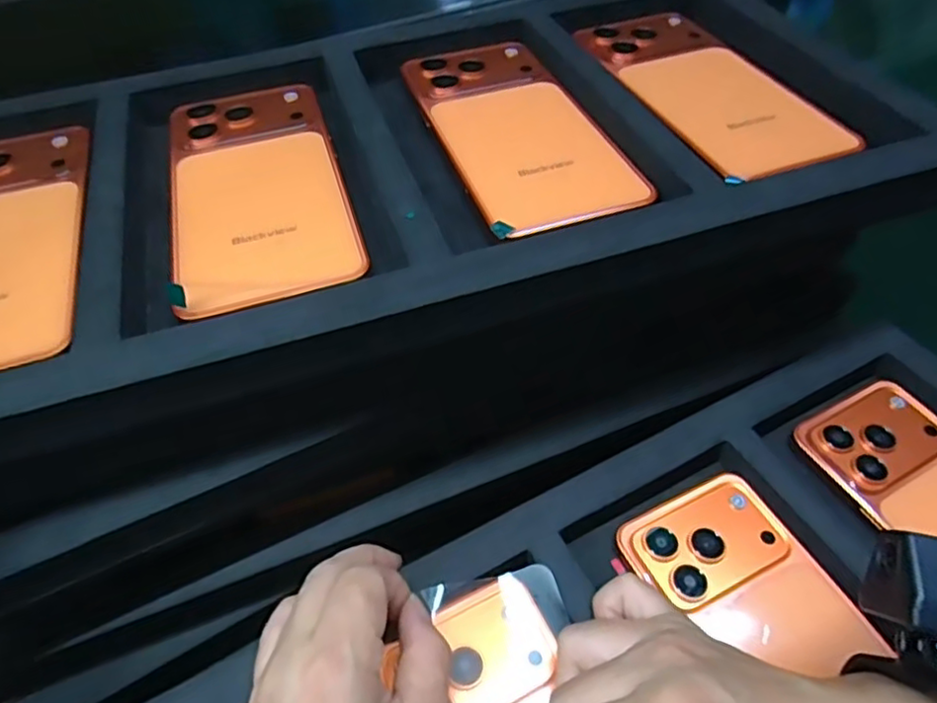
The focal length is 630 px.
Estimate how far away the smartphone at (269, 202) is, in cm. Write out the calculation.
Opposite edges: (269, 88), (269, 302)
True span across the view ~ 9.6 cm
Span in pixels = 302 - 88 = 214 px
Distance from the camera = focal length * true span / span in pixels = 630 * 9.6 / 214 = 28.3 cm
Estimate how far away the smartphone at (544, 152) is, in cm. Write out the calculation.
Opposite edges: (402, 66), (655, 198)
True span across the view ~ 13.9 cm
Span in pixels = sqrt((655 - 402)**2 + (198 - 66)**2) = 285 px
Distance from the camera = focal length * true span / span in pixels = 630 * 13.9 / 285 = 30.7 cm
